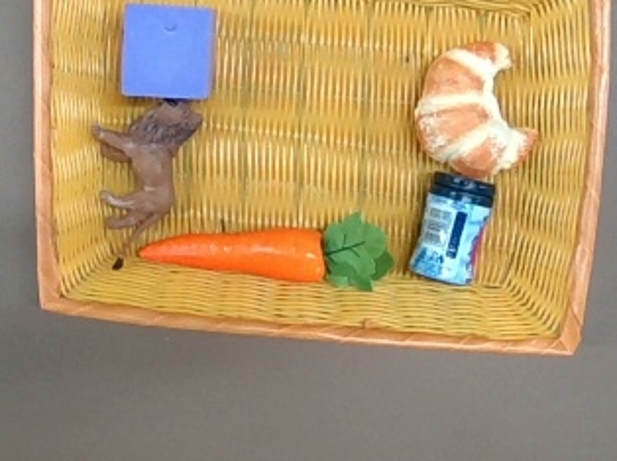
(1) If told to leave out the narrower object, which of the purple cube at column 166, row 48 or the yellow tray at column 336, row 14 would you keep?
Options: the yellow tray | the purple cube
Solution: the yellow tray
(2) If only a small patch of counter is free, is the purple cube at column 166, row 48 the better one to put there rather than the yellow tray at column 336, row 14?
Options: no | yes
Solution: yes
